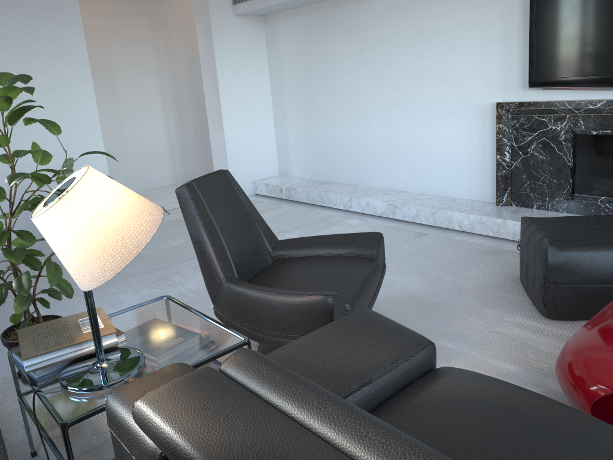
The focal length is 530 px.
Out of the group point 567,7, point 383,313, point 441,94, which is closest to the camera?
point 383,313

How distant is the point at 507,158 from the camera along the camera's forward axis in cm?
387

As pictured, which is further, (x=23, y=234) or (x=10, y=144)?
(x=10, y=144)

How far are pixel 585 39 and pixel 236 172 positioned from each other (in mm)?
3537

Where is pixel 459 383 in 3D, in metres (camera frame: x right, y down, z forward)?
(0.42, 0.48, 1.46)

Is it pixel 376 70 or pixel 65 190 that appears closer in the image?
pixel 65 190

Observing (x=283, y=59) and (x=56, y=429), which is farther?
(x=283, y=59)

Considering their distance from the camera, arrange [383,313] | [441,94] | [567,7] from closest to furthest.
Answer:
1. [383,313]
2. [567,7]
3. [441,94]

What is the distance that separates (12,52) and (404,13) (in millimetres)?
3142

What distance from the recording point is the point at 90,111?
462 cm

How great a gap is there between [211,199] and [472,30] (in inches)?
103

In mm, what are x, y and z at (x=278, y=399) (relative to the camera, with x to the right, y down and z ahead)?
(-55, 371, 1034)

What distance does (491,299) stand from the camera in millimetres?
2782

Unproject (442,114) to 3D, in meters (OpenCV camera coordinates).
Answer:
(1.10, -0.76, 4.27)

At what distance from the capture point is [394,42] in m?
4.47

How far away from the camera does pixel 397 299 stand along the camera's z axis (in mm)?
2860

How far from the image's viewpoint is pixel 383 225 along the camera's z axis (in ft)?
14.0

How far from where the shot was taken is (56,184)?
14.8 feet

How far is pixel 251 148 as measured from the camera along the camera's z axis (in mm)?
5787

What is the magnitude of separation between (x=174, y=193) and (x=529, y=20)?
14.1 ft

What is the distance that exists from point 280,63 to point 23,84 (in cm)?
249

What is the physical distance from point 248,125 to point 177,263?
2.38m

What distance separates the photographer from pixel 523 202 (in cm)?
388
